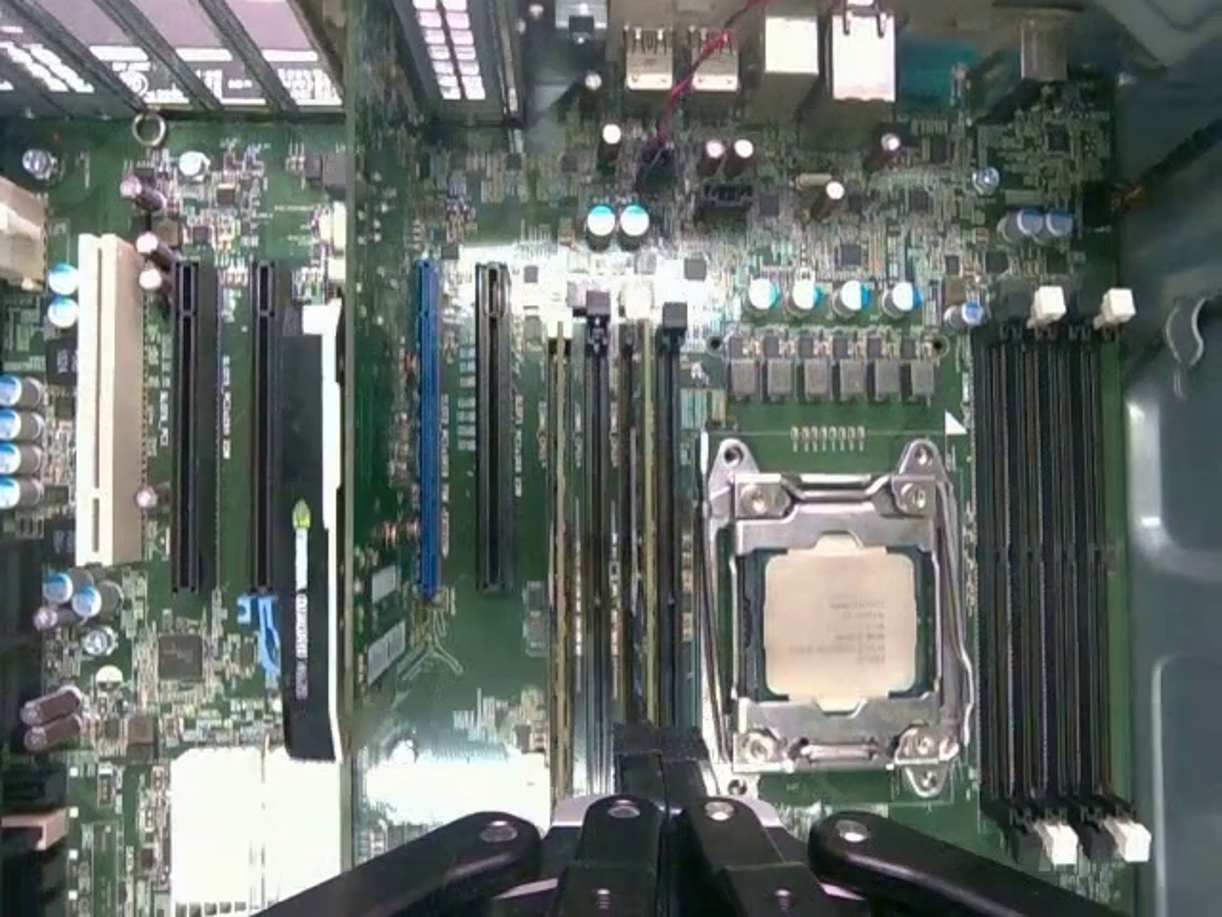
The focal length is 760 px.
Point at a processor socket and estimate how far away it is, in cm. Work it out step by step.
Location: (837, 616)
Edge pixels: (838, 474), (838, 767)
Span in the image = 767 - 474 = 293 px
Physical span: about 8.2 cm
Depth = focal length * physical span / span in the image = 760 * 8.2 / 293 = 21.3 cm
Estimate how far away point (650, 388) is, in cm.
21.4
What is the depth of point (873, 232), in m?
0.222
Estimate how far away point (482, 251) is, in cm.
21.5
